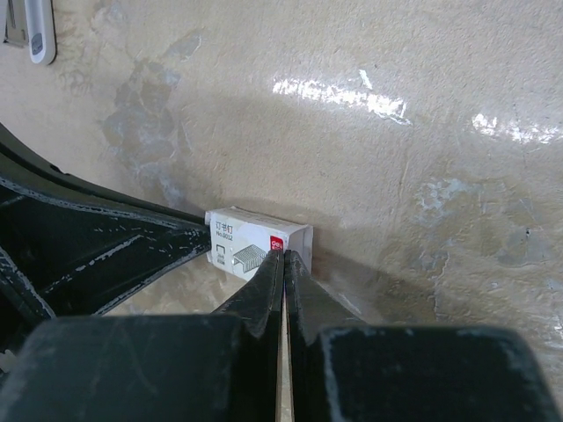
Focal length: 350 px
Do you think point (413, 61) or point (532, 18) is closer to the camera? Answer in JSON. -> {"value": "point (532, 18)"}
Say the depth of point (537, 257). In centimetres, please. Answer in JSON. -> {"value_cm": 11.8}
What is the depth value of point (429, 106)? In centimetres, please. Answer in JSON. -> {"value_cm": 13.2}
